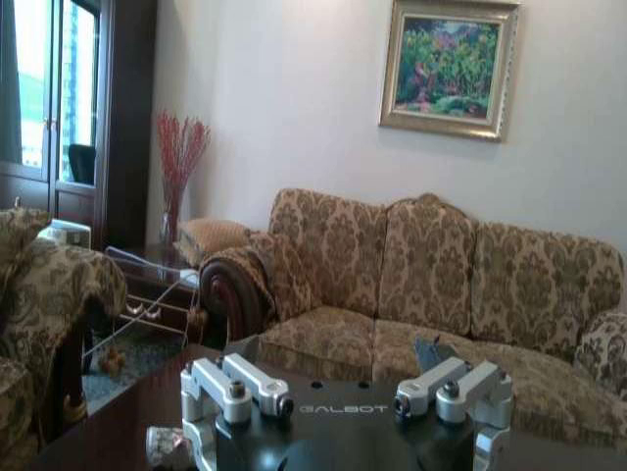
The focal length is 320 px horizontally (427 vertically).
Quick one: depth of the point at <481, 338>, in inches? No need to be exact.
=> The depth is 70 inches.
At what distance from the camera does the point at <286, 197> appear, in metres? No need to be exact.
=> Its depth is about 2.07 metres.
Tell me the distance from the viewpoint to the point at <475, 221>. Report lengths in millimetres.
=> The camera is 1945 millimetres from the point at <475, 221>.
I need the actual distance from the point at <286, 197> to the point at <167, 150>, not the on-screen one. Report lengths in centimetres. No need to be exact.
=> approx 94 centimetres
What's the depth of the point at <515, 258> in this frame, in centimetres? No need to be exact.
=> 180 centimetres, roughly.
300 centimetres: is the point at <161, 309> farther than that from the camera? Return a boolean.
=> false
